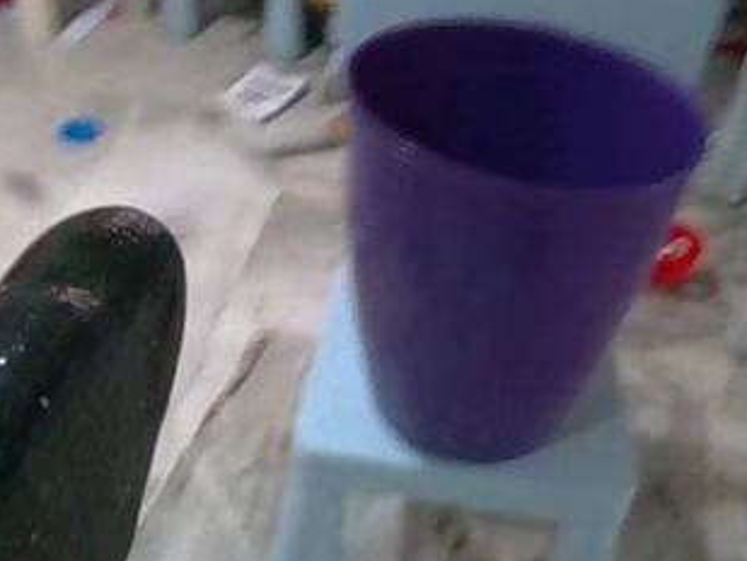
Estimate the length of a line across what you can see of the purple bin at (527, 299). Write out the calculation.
Real span ≈ 37.3 cm
Endpoints: (527, 27), (527, 453)
Span in pixels = 453 - 27 = 426 px
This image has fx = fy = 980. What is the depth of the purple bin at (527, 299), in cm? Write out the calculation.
Distance = focal length * real span / span in pixels = 980 * 37.3 / 426 = 85.8 cm
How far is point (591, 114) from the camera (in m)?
0.88
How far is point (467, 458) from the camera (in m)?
0.85
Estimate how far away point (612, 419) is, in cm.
90.9
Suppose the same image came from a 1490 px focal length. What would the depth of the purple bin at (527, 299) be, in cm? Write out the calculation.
Distance = focal length * real span / span in pixels = 1490 * 37.3 / 426 = 130.5 cm
